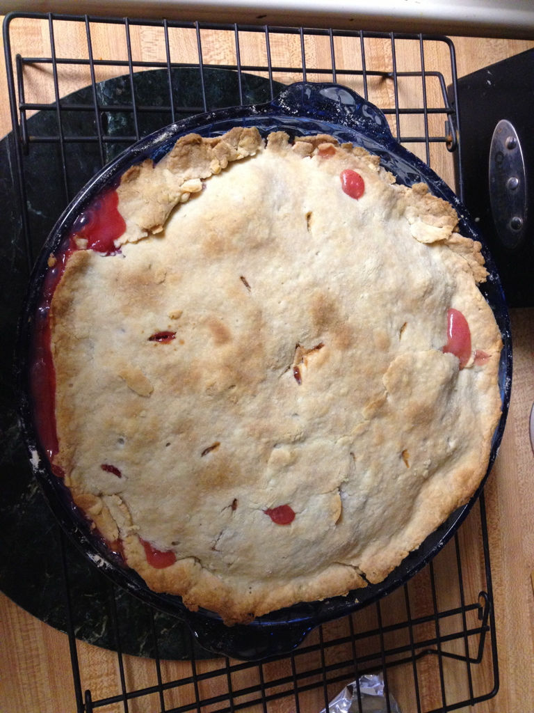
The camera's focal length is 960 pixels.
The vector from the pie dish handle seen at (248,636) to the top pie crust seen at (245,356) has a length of 0.147 m.
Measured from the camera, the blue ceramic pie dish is 0.496 m away.
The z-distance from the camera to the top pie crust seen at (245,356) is 0.477 m.
